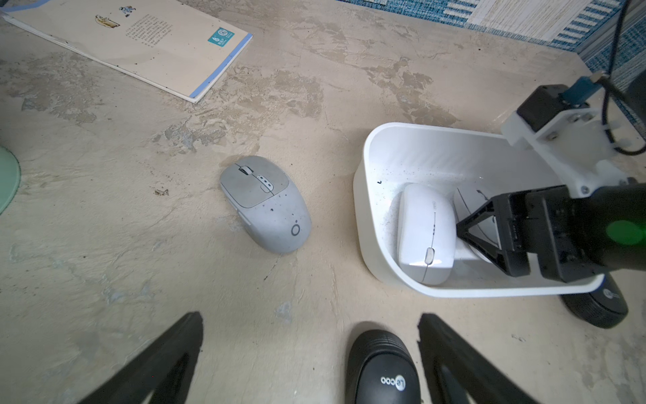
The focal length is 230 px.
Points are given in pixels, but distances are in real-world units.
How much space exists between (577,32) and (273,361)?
0.920 m

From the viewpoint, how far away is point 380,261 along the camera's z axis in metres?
0.189

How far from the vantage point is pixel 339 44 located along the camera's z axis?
1.279ft

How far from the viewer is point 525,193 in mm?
189

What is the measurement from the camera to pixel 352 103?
33.4 centimetres

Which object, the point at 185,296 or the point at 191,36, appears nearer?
the point at 185,296

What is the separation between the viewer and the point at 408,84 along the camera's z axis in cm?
38.0

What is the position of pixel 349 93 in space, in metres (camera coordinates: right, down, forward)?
(0.056, -0.147, 0.342)

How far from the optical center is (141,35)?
0.983 ft

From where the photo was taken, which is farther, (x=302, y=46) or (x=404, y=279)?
(x=302, y=46)

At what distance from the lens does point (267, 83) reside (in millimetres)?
317

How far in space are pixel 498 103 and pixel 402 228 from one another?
0.347 meters

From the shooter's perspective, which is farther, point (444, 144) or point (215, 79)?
point (215, 79)

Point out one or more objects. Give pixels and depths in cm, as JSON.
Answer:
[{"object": "grey mouse", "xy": [266, 206], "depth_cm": 20.5}, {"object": "storage box", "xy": [365, 157], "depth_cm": 21.4}, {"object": "black mouse", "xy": [382, 371], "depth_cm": 17.7}]

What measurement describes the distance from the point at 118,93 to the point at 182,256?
0.671 ft

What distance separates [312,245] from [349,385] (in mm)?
114

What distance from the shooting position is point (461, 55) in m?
0.452

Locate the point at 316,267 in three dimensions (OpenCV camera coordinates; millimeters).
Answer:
(3, 67, 229)
